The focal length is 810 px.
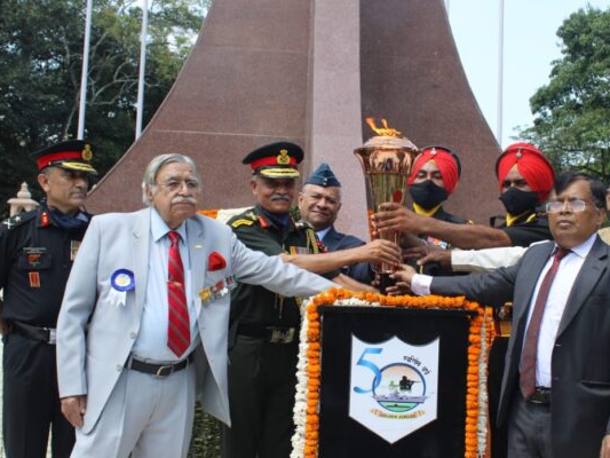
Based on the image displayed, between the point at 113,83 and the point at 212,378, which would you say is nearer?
the point at 212,378

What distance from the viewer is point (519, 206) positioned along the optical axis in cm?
408

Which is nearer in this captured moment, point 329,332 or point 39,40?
point 329,332

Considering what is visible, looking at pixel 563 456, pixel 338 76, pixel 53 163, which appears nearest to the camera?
pixel 563 456

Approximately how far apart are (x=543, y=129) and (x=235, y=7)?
17256 millimetres

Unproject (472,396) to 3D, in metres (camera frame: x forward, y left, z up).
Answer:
(3.30, -0.69, -0.69)

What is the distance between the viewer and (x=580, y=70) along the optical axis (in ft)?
78.8

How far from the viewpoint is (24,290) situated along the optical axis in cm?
387

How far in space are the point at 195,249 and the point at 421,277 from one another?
0.97 meters

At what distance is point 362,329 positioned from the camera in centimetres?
333

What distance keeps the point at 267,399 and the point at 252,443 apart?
0.21 meters

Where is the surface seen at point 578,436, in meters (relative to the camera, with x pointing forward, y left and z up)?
(2.83, -0.97, -0.74)

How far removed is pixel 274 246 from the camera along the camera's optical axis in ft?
13.0

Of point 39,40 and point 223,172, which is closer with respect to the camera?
point 223,172

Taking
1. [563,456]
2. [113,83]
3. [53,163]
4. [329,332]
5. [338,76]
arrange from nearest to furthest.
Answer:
[563,456] < [329,332] < [53,163] < [338,76] < [113,83]

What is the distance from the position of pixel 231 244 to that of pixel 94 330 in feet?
2.34

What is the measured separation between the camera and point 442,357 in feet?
10.9

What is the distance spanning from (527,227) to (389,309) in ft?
3.55

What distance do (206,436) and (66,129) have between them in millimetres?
26653

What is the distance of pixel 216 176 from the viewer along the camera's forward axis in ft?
31.4

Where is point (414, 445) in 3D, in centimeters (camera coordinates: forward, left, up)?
(329, -45, -89)

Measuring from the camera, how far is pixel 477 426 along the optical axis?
3.30 meters

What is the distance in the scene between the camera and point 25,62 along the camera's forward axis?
94.0 ft
